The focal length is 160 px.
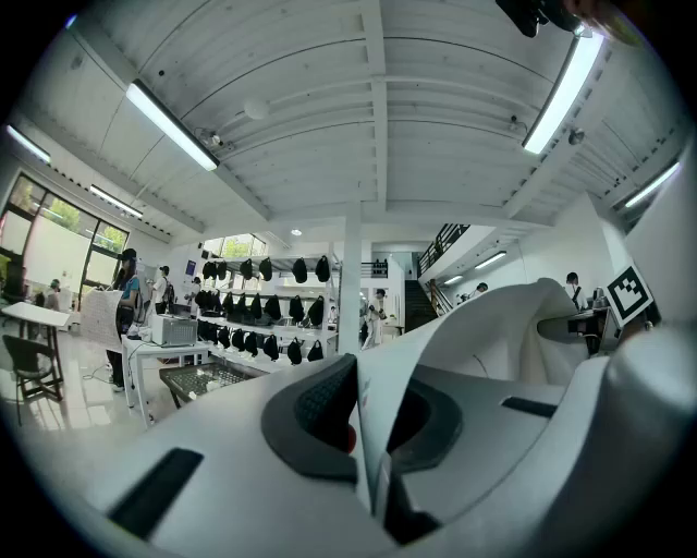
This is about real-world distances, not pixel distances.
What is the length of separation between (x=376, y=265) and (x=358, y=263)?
633.0 centimetres

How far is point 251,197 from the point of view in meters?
2.057

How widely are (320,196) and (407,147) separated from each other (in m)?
1.341

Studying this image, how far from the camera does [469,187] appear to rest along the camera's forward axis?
175.1cm

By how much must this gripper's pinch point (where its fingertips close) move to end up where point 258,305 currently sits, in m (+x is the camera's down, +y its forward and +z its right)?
(0.266, 1.529, -1.005)

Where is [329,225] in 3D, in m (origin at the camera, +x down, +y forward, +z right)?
(-0.812, 2.526, -0.334)

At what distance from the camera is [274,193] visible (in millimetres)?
2135

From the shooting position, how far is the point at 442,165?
1510mm

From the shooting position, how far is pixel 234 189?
1.731 m

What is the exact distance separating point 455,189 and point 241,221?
11.609 ft

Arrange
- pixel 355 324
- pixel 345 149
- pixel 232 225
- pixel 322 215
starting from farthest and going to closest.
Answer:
1. pixel 232 225
2. pixel 322 215
3. pixel 355 324
4. pixel 345 149

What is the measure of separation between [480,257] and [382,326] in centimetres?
342.1

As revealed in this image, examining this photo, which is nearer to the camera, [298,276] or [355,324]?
[298,276]

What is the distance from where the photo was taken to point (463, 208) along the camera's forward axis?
2.073 meters

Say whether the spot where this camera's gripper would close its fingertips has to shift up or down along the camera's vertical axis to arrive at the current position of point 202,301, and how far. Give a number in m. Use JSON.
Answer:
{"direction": "down", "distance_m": 0.280}

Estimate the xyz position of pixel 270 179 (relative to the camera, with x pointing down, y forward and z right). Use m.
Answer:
(-1.277, 1.859, -1.050)

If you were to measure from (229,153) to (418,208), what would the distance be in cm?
252.6

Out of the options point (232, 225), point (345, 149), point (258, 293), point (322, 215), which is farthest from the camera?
point (232, 225)

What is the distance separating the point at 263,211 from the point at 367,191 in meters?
1.657

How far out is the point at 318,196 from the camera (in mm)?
2240

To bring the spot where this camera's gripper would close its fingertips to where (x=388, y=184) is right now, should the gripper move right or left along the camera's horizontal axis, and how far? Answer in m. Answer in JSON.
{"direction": "right", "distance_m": 0.476}

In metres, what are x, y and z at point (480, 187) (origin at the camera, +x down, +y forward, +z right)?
(-1.180, 1.703, 1.736)

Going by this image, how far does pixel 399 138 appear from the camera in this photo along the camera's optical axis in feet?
4.242

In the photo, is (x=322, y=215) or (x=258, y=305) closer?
(x=258, y=305)

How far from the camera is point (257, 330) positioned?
1.603m

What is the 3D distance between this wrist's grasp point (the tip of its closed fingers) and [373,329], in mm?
3922
